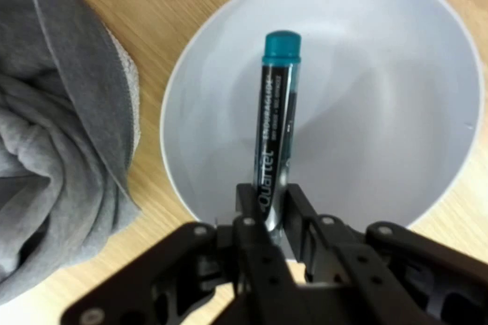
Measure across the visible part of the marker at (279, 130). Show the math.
Real size: about 1.6 cm
Edge pixels: (257, 129), (293, 132)
Apparent size = sqrt((293 - 257)^2 + (132 - 129)^2) = 36 px
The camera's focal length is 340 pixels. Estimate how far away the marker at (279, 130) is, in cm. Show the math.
Depth = focal length * real size / apparent size = 340 * 1.6 / 36 = 15.1 cm
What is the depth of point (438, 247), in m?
0.111
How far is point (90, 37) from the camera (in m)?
0.204
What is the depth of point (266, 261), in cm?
9.7
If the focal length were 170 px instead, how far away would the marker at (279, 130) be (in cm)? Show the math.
Depth = focal length * real size / apparent size = 170 * 1.6 / 36 = 7.6 cm
